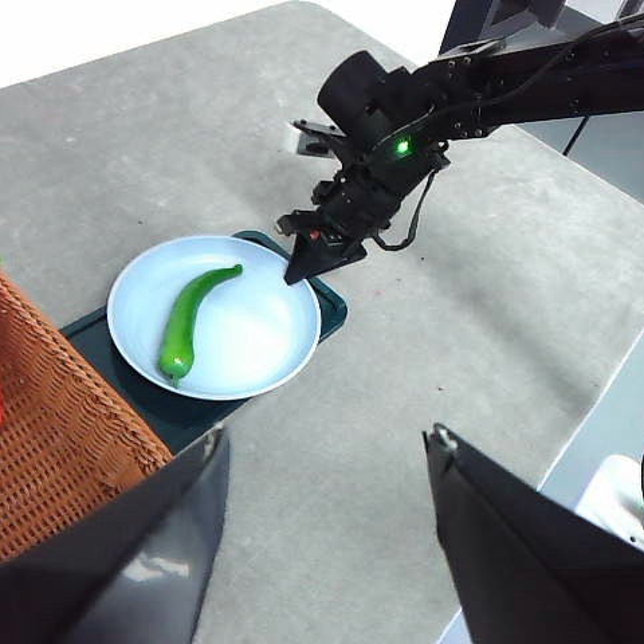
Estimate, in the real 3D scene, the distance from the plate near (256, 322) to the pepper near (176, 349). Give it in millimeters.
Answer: 96
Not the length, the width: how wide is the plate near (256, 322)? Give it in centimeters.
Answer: 20.3
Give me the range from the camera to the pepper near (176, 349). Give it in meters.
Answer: 0.554
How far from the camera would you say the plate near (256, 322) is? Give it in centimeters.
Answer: 62.0
